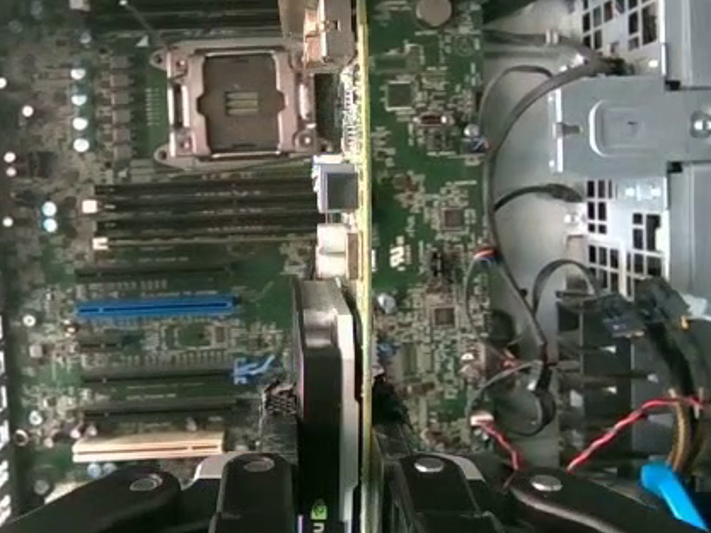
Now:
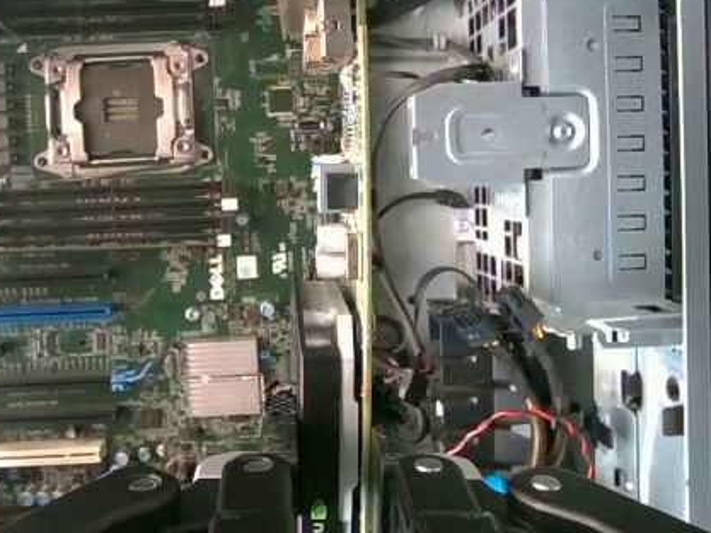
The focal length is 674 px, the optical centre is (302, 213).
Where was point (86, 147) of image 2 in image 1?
[208, 141]
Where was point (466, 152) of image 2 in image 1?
[610, 145]
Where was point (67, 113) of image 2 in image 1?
[189, 106]
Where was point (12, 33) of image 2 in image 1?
[135, 27]
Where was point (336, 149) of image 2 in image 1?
[454, 143]
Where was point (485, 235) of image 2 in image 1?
[602, 229]
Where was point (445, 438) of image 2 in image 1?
[585, 428]
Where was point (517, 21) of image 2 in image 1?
[658, 16]
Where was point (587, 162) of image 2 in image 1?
out of view
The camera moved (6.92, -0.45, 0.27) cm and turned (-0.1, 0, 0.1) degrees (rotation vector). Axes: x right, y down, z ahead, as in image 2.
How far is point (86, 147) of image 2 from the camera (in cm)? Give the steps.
In image 1: (208, 141)
Lens distortion: small
Without the rotation = (208, 141) rotated by (0.1, 0, -0.1) degrees = (208, 140)
Shift in x = 208 - 86 = 122 px
Pixels from centre = 208 - 302 = -94 px
Depth = (focal length × move right - pixels from centre × move ahead) / shift = (674 × 6.92 - (-94) × 0.27) / 122 = (4664.08 - (-25.38)) / 122 = 4689.46 / 122 = 38.4 cm
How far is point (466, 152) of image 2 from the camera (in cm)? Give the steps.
In image 1: (610, 145)
Lens distortion: small
Without the rotation = (610, 145) rotated by (0.1, 0, -0.1) degrees = (610, 143)
Shift in x = 610 - 466 = 144 px
Pixels from centre = 610 - 302 = 308 px
Depth = (focal length × move right - pixels from centre × move ahead) / shift = (674 × 6.92 - 308 × 0.27) / 144 = (4664.08 - 83.16) / 144 = 4580.92 / 144 = 31.8 cm
